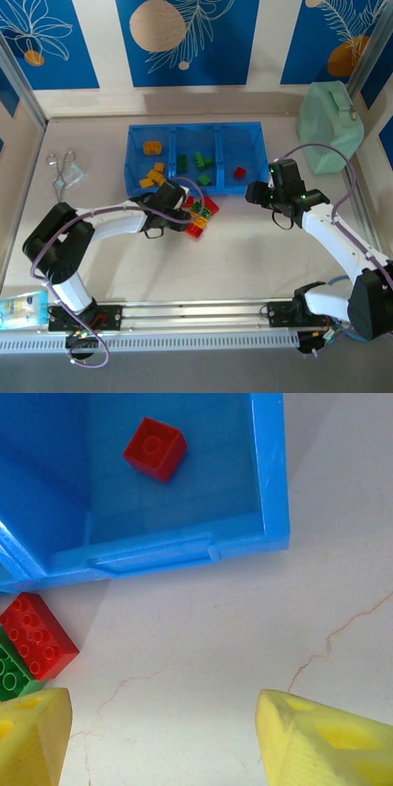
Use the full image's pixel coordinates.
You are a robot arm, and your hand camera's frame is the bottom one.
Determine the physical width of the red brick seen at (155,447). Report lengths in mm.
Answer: Around 37 mm across.
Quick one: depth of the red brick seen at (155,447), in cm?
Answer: The camera is 22.6 cm from the red brick seen at (155,447).
